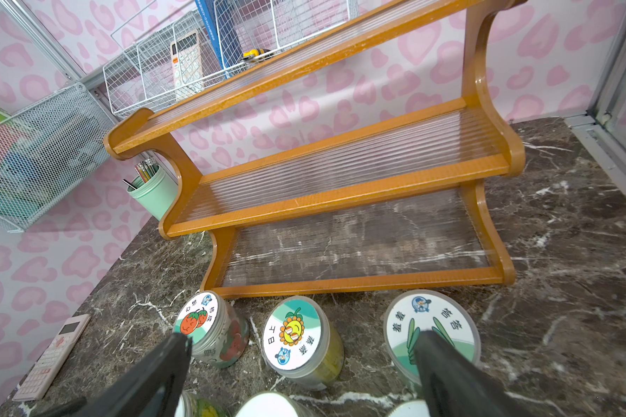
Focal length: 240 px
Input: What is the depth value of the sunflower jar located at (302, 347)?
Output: 27.4 cm or so.
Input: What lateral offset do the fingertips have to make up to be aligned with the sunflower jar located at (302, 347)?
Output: Maybe 0.3 cm right.
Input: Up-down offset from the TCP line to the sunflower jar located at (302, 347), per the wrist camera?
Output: 16.6 cm down in the tool frame.
